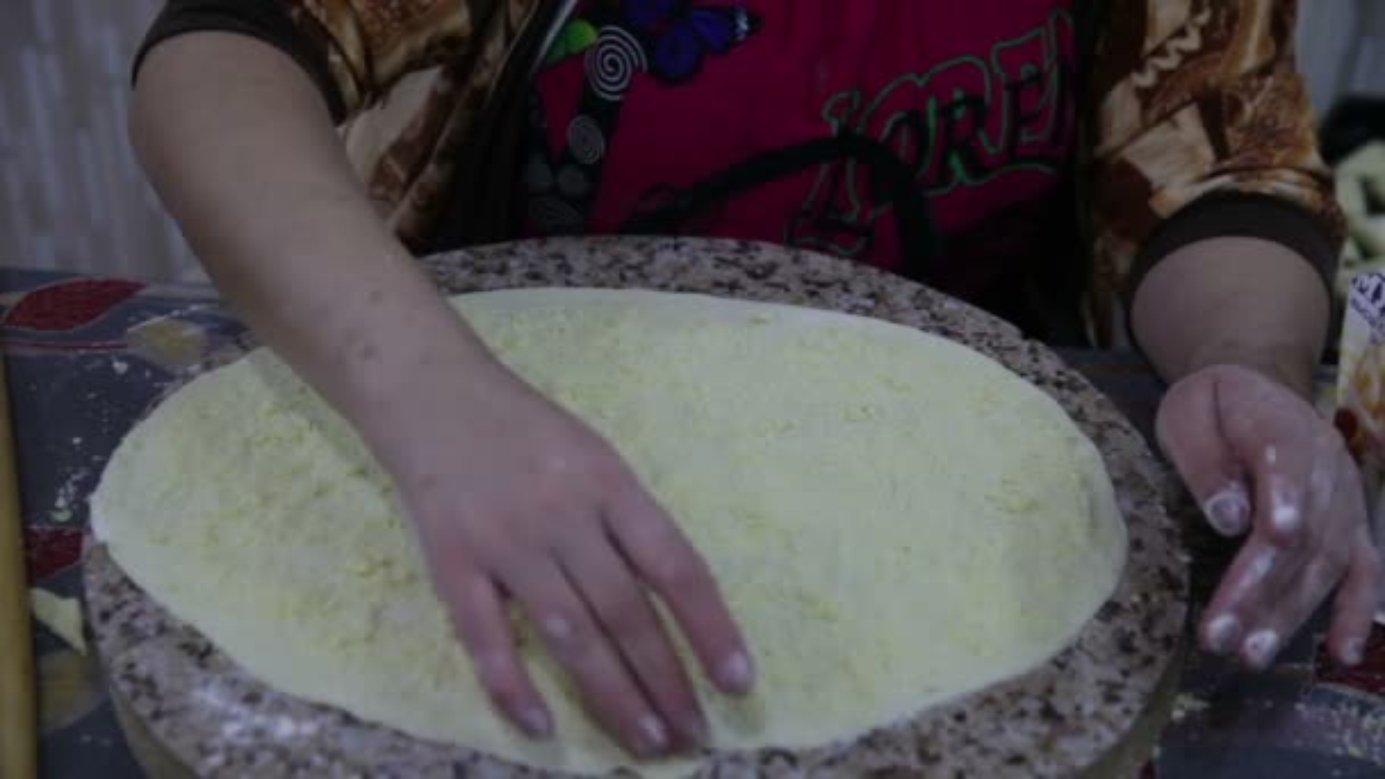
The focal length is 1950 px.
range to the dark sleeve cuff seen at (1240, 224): 110.1 centimeters
